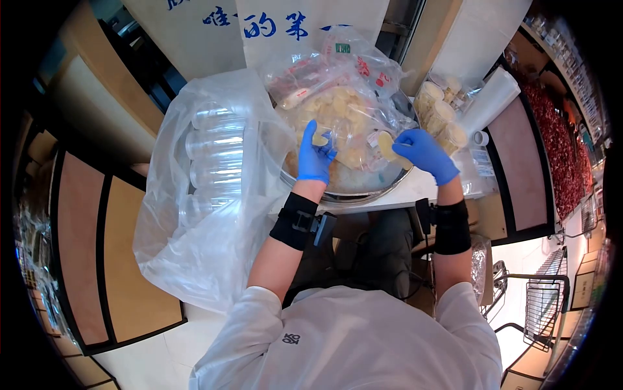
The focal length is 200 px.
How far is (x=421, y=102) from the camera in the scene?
493 millimetres

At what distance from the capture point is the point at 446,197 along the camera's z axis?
0.963ft

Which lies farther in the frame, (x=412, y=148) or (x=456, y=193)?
(x=412, y=148)

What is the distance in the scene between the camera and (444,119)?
426 mm

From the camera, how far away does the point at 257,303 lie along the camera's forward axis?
28.5 cm

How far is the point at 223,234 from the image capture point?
317 millimetres

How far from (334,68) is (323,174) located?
0.361 m

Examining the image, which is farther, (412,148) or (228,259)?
(412,148)

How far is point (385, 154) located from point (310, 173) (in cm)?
16.7

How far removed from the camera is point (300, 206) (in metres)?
0.389

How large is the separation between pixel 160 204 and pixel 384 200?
0.566m

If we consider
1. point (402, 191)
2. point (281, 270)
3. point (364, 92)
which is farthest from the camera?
point (364, 92)

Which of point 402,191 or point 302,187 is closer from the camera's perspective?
point 302,187

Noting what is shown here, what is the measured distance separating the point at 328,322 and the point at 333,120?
0.483 meters

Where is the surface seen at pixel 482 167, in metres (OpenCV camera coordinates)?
(0.606, -0.093, 0.530)

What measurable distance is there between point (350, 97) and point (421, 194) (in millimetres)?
336

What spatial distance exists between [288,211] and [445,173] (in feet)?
0.985

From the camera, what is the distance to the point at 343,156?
0.531 metres

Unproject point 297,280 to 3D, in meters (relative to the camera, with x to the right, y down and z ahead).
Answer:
(-0.051, 0.251, 0.533)

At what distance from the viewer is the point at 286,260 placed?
0.355 meters

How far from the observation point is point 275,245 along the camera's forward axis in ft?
1.170

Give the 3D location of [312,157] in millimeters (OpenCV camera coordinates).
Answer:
(-6, -69, 376)

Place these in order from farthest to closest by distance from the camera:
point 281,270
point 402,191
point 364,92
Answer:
point 364,92 → point 402,191 → point 281,270
